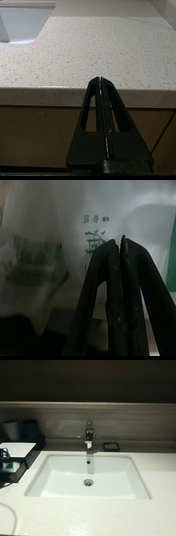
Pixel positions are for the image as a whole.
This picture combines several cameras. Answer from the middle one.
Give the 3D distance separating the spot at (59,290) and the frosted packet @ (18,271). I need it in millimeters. 17 mm.
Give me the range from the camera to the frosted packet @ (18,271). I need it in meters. 0.139 m.
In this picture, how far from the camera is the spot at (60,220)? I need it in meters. 0.133 m.
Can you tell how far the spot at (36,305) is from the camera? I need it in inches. 5.6 in.
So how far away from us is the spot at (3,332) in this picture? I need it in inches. 5.5 in.
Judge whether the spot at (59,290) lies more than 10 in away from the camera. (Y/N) N.
